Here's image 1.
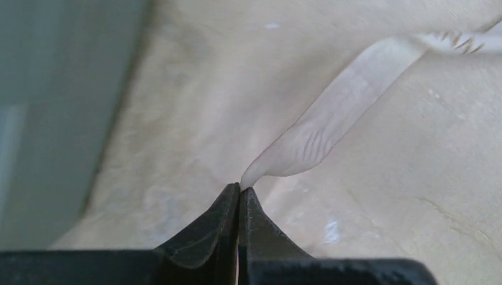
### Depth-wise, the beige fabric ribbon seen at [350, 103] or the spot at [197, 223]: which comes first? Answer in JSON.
{"value": "spot at [197, 223]"}

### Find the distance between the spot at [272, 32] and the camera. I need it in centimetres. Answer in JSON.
{"value_cm": 22.2}

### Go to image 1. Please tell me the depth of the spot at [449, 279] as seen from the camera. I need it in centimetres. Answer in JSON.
{"value_cm": 23.6}

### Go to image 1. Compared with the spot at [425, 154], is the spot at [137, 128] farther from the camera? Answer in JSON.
{"value": true}

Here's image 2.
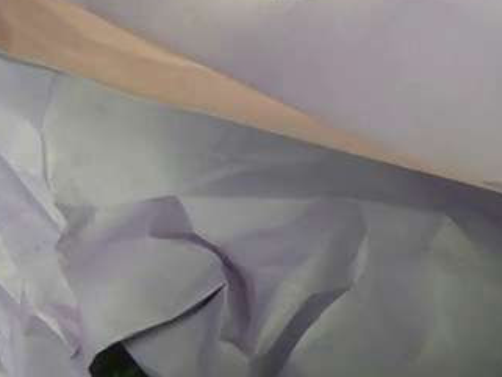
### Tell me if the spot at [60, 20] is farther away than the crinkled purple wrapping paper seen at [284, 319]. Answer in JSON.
{"value": true}

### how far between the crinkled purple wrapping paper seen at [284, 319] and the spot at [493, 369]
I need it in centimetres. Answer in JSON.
{"value_cm": 3.4}

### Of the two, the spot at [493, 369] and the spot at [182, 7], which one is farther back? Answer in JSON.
{"value": "spot at [182, 7]"}

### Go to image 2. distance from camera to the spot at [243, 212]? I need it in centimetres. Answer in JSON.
{"value_cm": 11.9}

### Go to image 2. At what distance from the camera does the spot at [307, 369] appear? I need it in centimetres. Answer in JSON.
{"value_cm": 10.9}

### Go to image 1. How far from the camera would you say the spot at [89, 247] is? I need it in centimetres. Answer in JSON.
{"value_cm": 30.2}

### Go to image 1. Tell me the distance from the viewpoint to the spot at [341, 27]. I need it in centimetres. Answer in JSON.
{"value_cm": 21.1}

